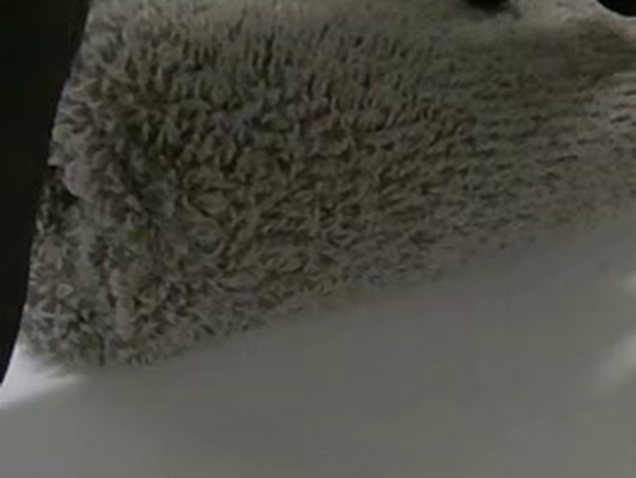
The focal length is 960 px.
Is the spot at pixel 349,430 less than 0.067 meters out from the lens? Answer yes or no.
Answer: No.
Is the spot at pixel 378,462 less than 0.12 meters out from the lens? Answer yes or no.
Answer: No.
Is the spot at pixel 452,391 less than 0.09 meters out from the lens? Answer yes or no.
Answer: No.
